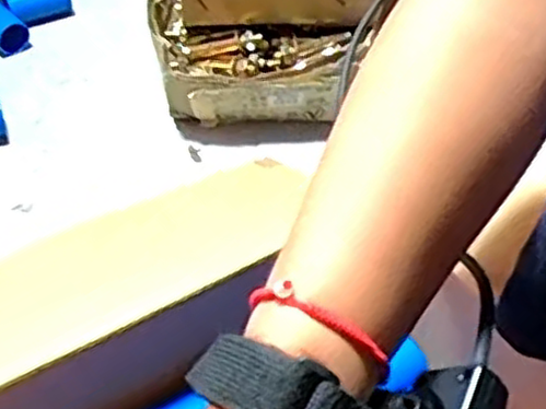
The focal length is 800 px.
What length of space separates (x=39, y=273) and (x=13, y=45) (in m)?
0.30

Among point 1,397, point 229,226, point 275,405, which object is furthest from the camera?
point 229,226

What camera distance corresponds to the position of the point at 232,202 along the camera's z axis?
0.46m

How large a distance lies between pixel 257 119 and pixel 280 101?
0.03 metres

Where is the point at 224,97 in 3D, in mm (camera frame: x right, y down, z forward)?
(-33, -74, 553)

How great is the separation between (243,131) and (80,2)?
0.21m

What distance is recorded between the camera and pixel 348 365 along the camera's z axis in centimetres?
24.1

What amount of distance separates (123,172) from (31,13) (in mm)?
154

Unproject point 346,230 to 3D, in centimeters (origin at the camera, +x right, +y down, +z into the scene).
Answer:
(2.2, 0.8, 24.8)

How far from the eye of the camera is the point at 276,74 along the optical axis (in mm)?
554

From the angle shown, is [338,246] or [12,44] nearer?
[338,246]

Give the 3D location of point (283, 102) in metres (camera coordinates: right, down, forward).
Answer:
(0.008, -0.073, 0.570)

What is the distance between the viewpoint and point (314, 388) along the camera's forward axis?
0.765 feet

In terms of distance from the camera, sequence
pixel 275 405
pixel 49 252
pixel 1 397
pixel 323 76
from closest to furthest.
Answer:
pixel 275 405 → pixel 1 397 → pixel 49 252 → pixel 323 76

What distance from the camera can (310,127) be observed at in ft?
1.95

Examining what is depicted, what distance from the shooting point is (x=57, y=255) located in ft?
1.33

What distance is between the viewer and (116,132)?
666mm

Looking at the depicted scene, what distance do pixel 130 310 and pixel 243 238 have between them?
3.02 inches

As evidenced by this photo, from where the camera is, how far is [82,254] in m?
0.41

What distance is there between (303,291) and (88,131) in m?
0.43

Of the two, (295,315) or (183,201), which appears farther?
(183,201)

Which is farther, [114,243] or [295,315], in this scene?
[114,243]

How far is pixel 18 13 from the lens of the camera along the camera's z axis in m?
0.65
